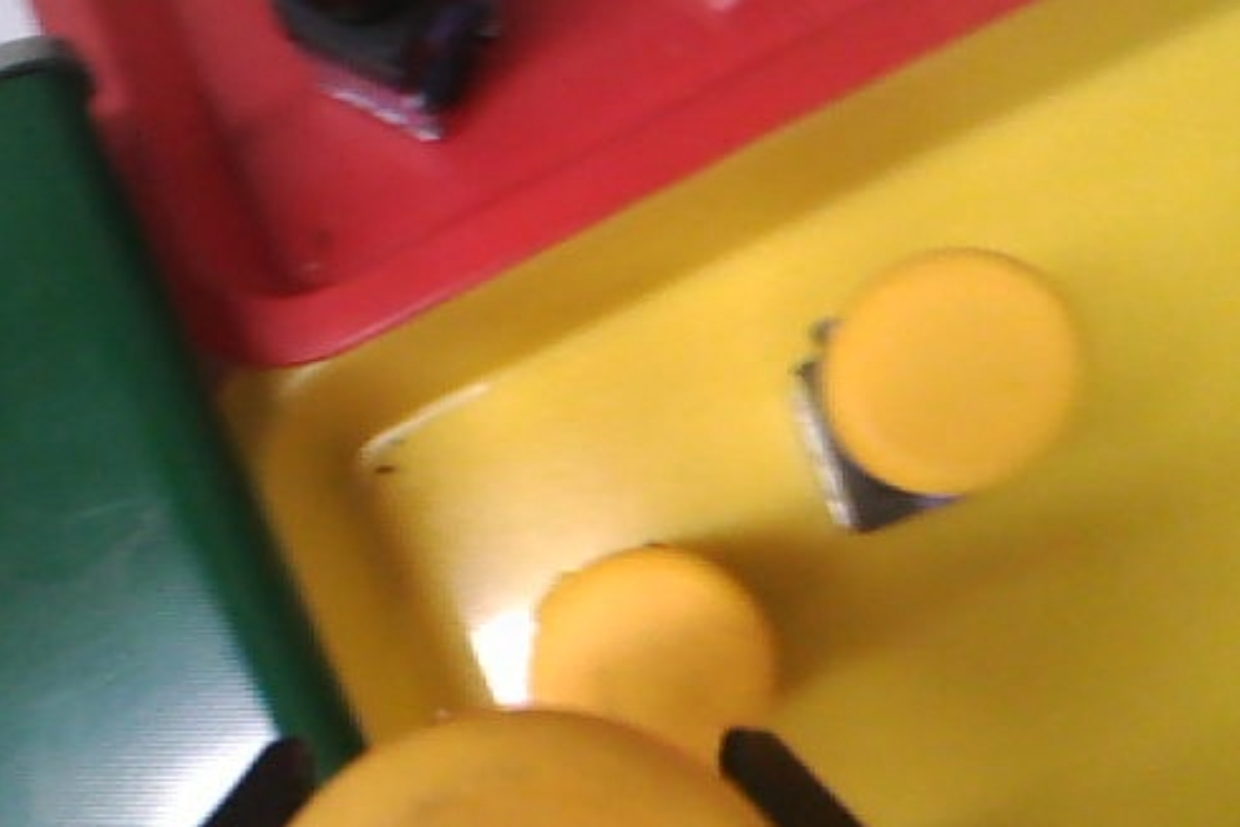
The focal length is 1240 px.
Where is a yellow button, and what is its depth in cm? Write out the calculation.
Pixel: (952, 370)
Endpoints: (848, 453), (1051, 290)
Size in pixels = √((1051 − 848)² + (453 − 290)²) = 260 px
True size ≈ 3.8 cm
Depth = focal length × true size / size in pixels = 1240 × 3.8 / 260 = 18.1 cm
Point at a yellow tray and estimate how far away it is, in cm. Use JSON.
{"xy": [1064, 676], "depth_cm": 25.3}
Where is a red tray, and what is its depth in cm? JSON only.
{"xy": [310, 226], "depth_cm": 28.2}
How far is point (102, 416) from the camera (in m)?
0.217
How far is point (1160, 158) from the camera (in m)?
0.261
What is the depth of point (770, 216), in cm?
26.4
